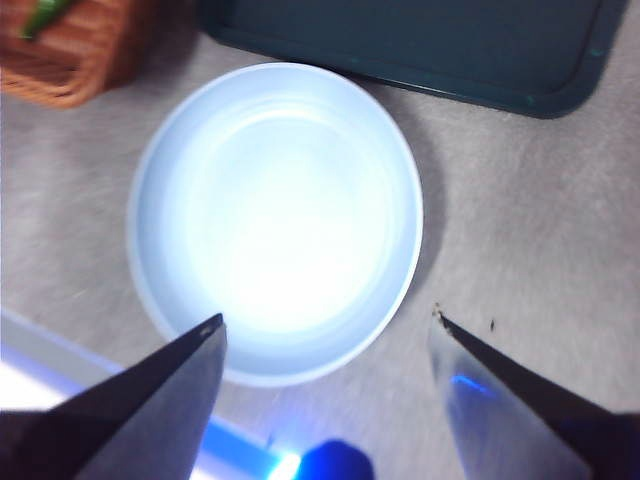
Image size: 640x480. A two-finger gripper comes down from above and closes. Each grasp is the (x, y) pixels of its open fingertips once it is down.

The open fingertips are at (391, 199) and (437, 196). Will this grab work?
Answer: Yes

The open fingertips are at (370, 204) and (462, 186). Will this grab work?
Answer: Yes

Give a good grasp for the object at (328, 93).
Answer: [[291, 114], [299, 58]]

